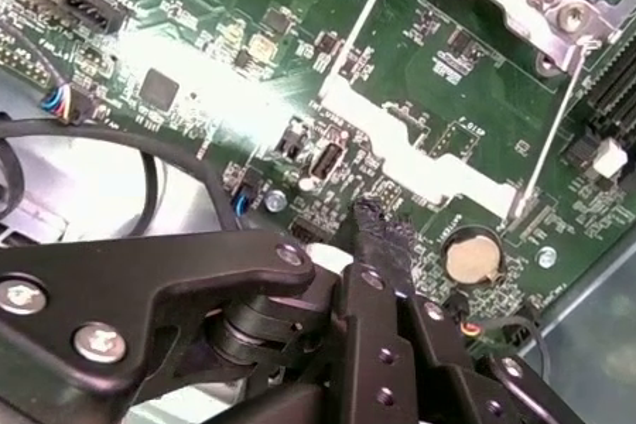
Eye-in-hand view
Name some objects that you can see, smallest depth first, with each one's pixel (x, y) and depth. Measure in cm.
black cable: [495, 324], 20.7 cm
black cable: [151, 194], 20.8 cm

